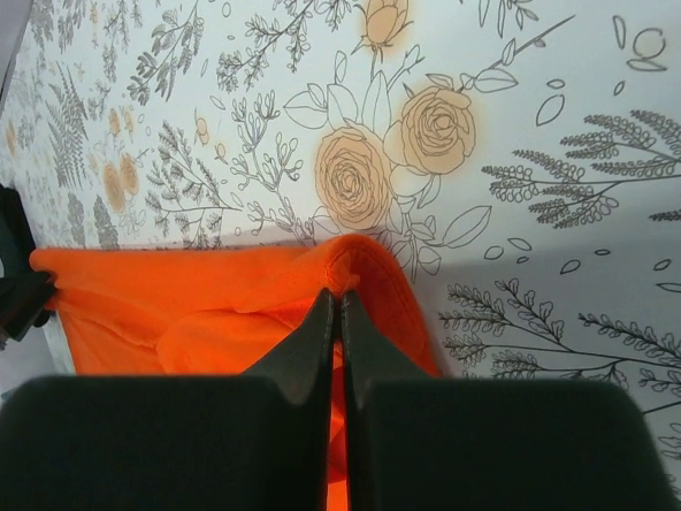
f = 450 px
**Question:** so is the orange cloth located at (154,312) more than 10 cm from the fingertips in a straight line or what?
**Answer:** yes

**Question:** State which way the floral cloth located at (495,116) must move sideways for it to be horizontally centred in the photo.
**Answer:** left

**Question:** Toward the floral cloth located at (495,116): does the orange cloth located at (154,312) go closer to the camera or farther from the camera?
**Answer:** closer

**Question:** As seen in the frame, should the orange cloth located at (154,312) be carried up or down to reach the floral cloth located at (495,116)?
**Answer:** up

